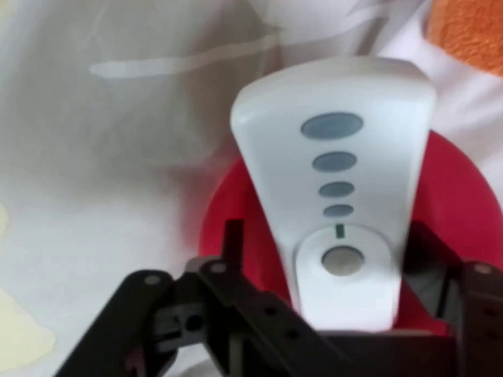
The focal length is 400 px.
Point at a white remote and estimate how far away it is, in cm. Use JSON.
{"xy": [331, 159], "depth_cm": 11.8}
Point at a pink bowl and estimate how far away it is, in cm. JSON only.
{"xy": [470, 203], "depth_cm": 15.5}
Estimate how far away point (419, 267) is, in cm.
14.8
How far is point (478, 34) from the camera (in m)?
0.15
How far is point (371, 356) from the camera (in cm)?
8.9
